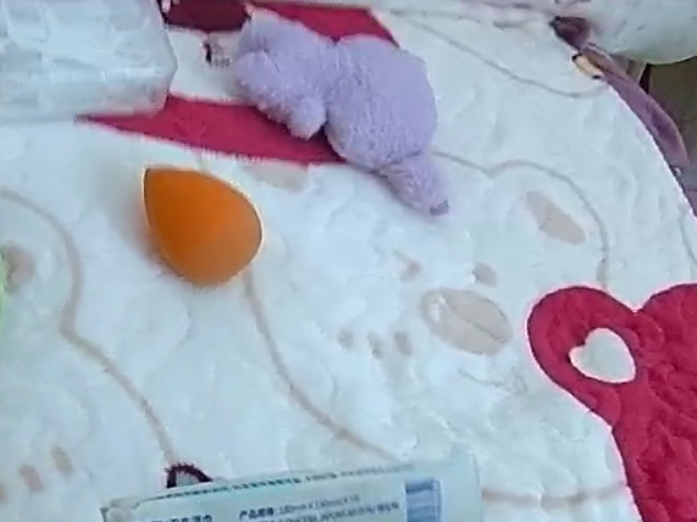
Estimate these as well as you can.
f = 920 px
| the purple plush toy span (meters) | 0.105 |
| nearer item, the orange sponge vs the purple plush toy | orange sponge |
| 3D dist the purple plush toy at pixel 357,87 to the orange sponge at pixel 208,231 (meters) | 0.119 |
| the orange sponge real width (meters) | 0.043 |
